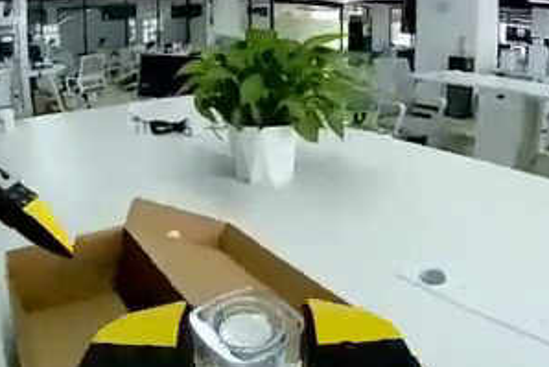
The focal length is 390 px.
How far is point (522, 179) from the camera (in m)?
0.776
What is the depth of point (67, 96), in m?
5.561
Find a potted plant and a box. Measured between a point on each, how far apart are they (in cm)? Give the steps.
Potted plant: at (268, 85), depth ≈ 75.6 cm
Box: at (174, 253), depth ≈ 43.9 cm
Gap in the image plane ≈ 26.9 cm
Depth gap = 75.6 - 43.9 = 31.7 cm
Distance = √(gap in the image plane² + depth gap²) = √(26.9² + 31.7²) = 41.6 cm
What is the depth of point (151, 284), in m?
0.383
